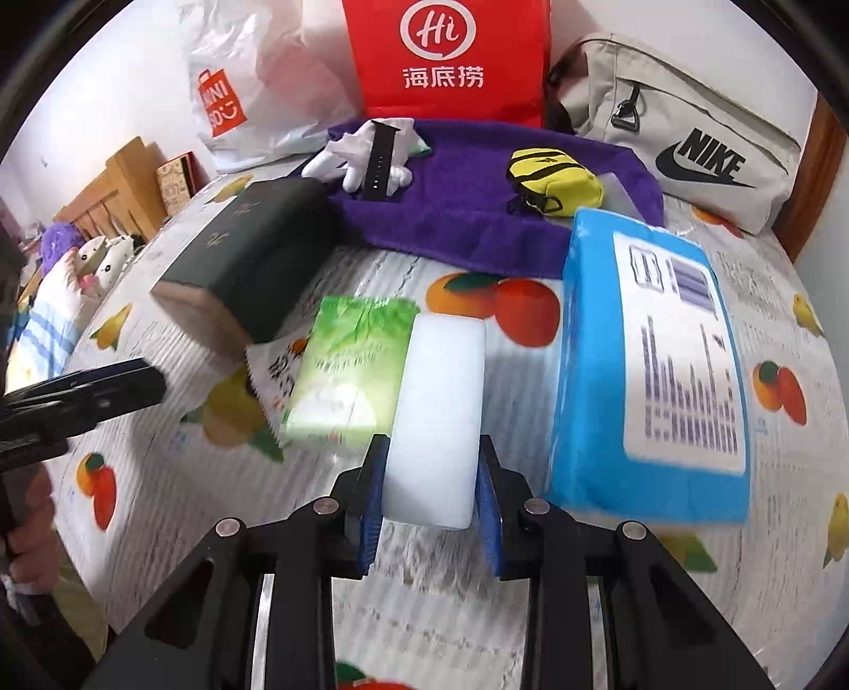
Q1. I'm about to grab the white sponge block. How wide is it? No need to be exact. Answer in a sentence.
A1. The width of the white sponge block is 1 in.

